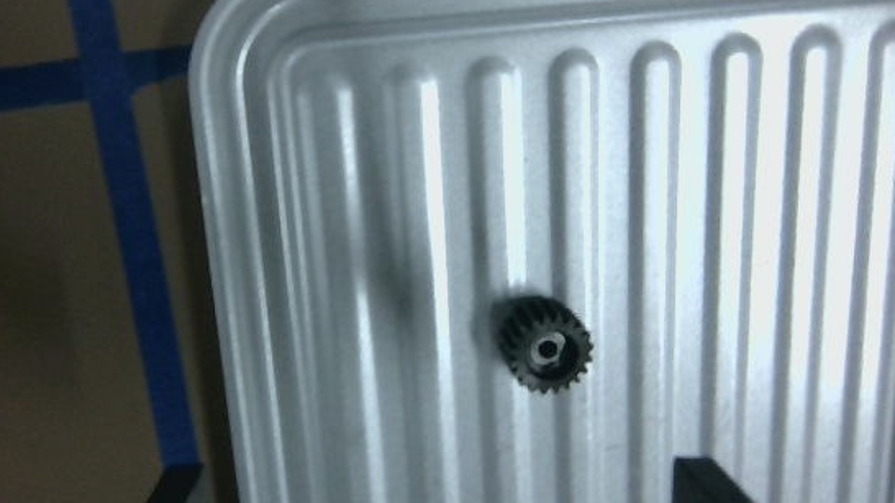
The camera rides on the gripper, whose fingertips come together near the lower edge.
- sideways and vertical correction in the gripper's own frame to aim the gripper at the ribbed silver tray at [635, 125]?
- right by 2.0 in; up by 3.0 in
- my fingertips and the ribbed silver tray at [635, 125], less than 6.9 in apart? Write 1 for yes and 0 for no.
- 1
